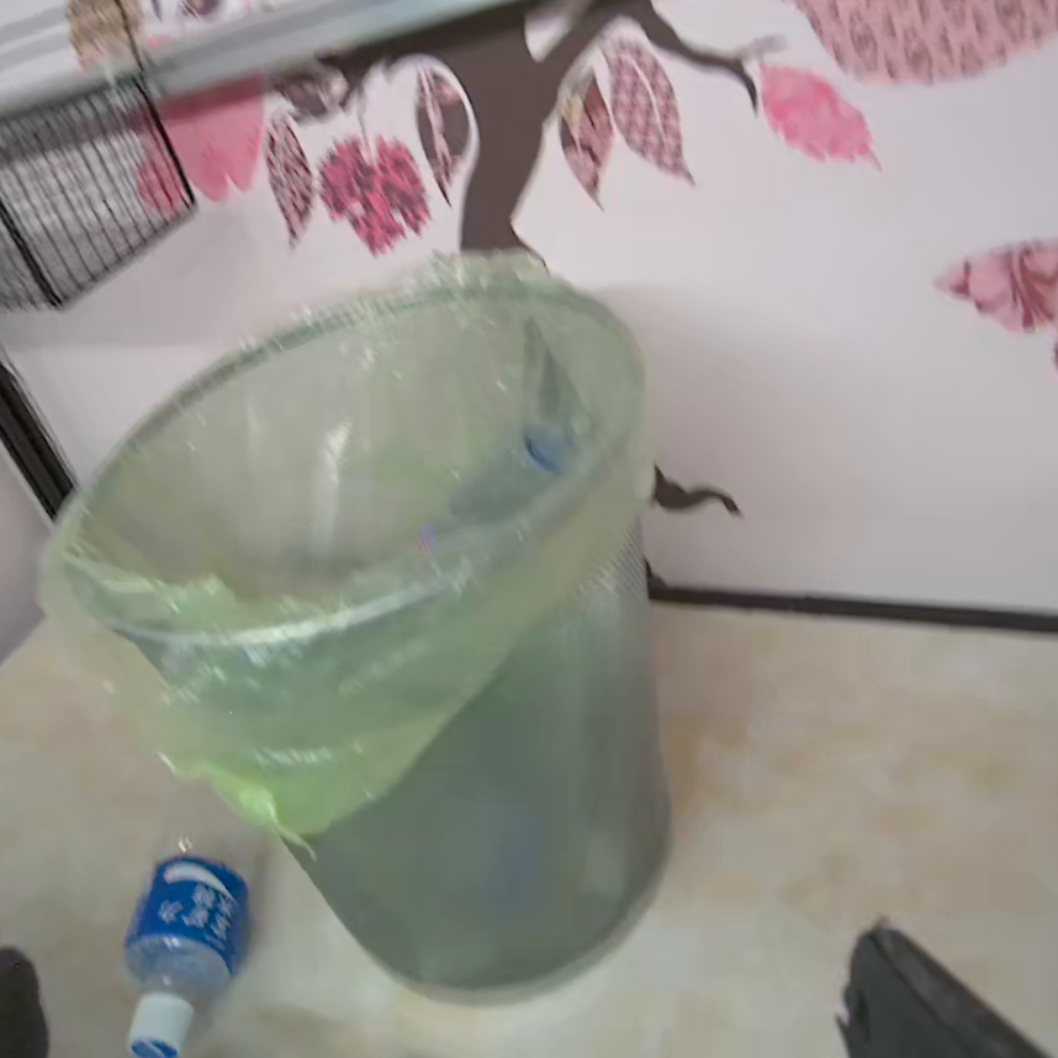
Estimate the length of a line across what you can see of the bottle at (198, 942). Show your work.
Physical span ≈ 6.3 cm
Edge pixels: (133, 915), (238, 958)
Span in pixels = √((238 - 133)² + (958 - 915)²) = 113 px
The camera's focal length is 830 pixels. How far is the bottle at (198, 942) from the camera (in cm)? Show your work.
Depth = focal length × physical span / span in pixels = 830 × 6.3 / 113 = 46.3 cm
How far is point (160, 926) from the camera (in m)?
0.457
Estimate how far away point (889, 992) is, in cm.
8.6
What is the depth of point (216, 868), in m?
0.488
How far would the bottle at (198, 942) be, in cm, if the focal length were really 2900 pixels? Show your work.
Depth = focal length × physical span / span in pixels = 2900 × 6.3 / 113 = 161.7 cm
